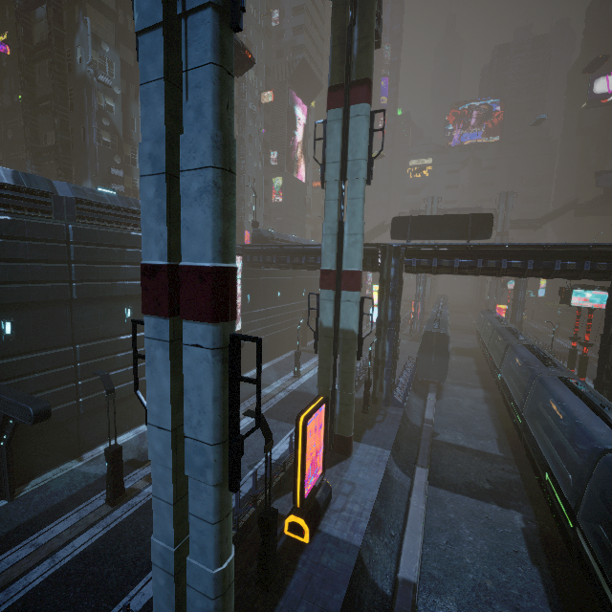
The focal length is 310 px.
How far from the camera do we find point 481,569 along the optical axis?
11.8 meters

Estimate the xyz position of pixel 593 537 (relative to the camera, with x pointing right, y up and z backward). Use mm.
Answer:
(9097, -7341, -9688)

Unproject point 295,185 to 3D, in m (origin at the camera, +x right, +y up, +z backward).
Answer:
(-2.10, 23.09, -58.41)

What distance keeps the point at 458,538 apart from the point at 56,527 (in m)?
16.3

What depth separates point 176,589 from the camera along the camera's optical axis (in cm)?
723

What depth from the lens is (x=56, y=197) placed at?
572 inches

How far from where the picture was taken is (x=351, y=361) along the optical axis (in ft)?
53.1

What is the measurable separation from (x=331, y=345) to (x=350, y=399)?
9.95 feet

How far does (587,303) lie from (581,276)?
29.7ft

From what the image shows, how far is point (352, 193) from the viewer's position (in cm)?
1530

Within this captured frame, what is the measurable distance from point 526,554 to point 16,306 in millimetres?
23928

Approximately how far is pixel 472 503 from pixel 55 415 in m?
20.9

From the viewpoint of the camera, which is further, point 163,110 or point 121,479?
point 121,479

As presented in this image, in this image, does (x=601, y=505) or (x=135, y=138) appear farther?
(x=135, y=138)

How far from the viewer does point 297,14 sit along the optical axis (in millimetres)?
51031

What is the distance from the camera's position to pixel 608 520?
10.3 m

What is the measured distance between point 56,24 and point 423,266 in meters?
33.7

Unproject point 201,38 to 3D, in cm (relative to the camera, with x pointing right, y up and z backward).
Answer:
(-186, 475, -544)

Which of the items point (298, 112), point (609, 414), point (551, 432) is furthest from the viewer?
point (298, 112)

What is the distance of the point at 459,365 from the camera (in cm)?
3781

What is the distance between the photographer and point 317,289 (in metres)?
44.4

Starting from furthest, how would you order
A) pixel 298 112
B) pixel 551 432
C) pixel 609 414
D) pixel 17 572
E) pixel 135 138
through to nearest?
pixel 298 112 → pixel 135 138 → pixel 551 432 → pixel 609 414 → pixel 17 572

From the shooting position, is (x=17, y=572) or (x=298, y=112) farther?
(x=298, y=112)
